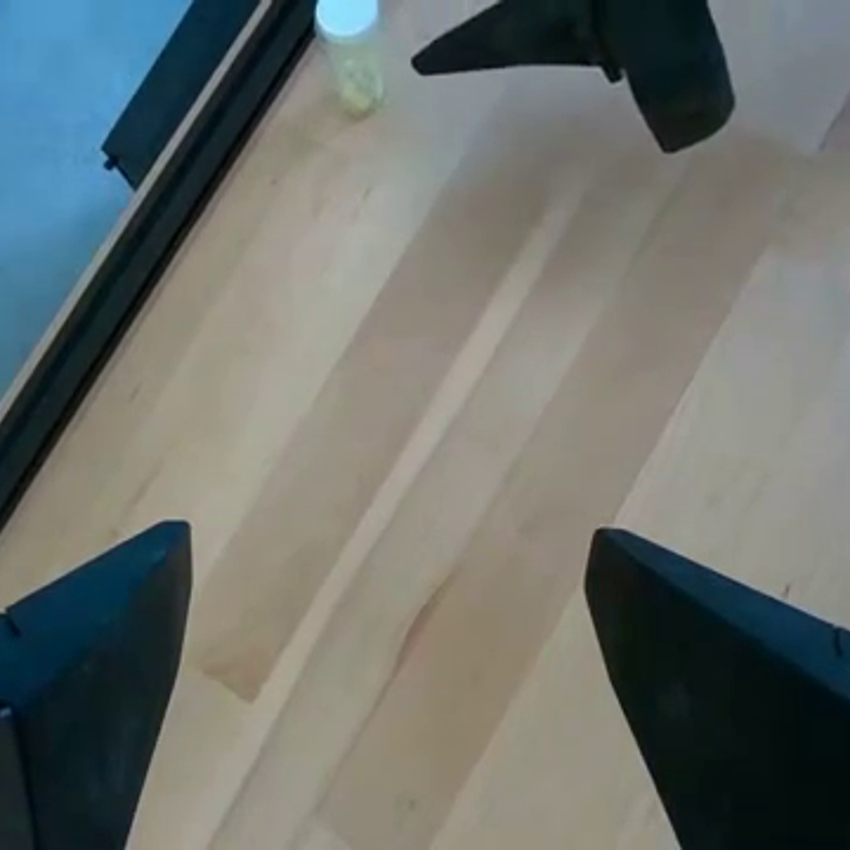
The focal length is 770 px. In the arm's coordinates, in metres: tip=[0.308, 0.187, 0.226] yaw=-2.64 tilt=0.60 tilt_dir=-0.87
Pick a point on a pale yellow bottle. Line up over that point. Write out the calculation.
Pale yellow bottle: pixel (360, 48)
Spot straight below the gripper: (418, 602)
Gap right in the picture ≈ -0.018 m
Gap up in the picture ≈ 0.236 m
Picture right, in the arm's axes = (cos(yaw), sin(yaw)) = (cos(-2.64), sin(-2.64)) = (-0.877, -0.481)
Picture up, in the arm's axes = (-sin(yaw), cos(yaw)) = (0.481, -0.877)
Move = gap right * picture right + gap up * picture up = -0.018 * (-0.877, -0.481) + 0.236 * (0.481, -0.877) = (0.129, -0.198) m
New position = tip + move = (0.308, 0.187) + (0.129, -0.198) = (0.437, -0.011) m
Distance to move = sqrt(0.129^2 + (-0.198)^2) = 0.236 m
Lined up to begin with (within 0.02 m)? 0.236 >= 0.02, so no
